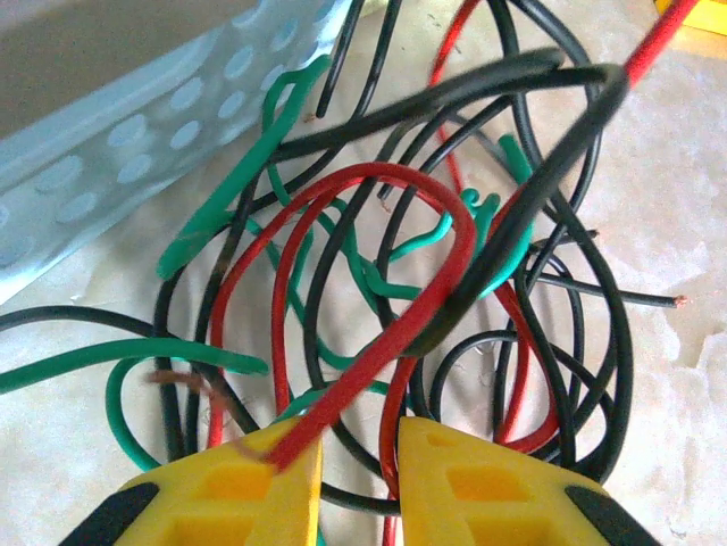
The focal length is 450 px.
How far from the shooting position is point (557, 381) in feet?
0.36

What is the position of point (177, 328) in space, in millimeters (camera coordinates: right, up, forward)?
(-46, -13, 115)

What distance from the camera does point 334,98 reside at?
154 mm

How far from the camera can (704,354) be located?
171 millimetres

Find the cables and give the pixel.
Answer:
(433, 249)

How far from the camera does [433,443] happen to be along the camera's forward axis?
78 mm

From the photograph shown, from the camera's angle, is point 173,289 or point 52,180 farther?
point 173,289

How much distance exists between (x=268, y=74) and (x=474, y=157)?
3.38 inches

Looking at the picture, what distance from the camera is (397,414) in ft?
0.29

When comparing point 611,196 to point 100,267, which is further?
point 611,196

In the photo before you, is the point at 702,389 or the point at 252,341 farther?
the point at 702,389

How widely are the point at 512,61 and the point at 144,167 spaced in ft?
0.26

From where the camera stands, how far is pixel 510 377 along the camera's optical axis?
0.14 m

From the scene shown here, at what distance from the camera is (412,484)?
2.70 inches

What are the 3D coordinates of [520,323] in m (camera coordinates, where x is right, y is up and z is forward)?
(0.046, -0.013, 0.124)

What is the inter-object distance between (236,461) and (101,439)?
0.05 metres

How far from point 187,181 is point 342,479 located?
0.304 ft

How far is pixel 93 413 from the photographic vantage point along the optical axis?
4.06 inches
